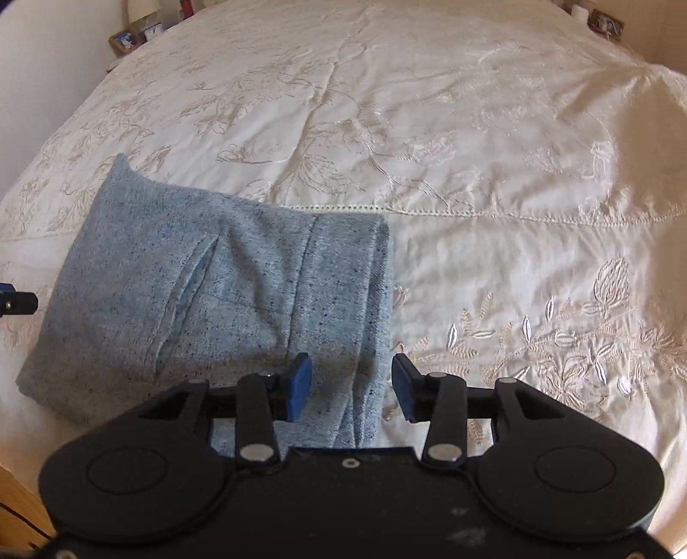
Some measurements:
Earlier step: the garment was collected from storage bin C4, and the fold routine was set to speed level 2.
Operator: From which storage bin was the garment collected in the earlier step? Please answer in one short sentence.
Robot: The garment was collected from storage bin C4.
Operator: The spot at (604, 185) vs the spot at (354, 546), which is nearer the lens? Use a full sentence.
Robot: When the spot at (604, 185) and the spot at (354, 546) are compared by distance to the camera, the closer is the spot at (354, 546).
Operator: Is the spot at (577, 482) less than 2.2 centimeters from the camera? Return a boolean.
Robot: false
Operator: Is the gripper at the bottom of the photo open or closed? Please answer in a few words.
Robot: The gripper is open.
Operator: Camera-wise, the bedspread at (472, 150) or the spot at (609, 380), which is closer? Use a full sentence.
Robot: Of the bedspread at (472, 150) and the spot at (609, 380), the shallower in depth is the spot at (609, 380).
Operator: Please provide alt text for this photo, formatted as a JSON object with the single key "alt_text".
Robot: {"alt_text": "A folded blue-grey knitted garment lies on a bed with a pale embroidered cover, with a black gripper in the foreground."}
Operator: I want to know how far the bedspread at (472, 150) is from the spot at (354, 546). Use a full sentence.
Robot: Measured point to point, the bedspread at (472, 150) and the spot at (354, 546) are 33.5 centimeters apart.
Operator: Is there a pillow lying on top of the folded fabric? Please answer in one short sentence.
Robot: No, there is no pillow on top of the folded fabric.
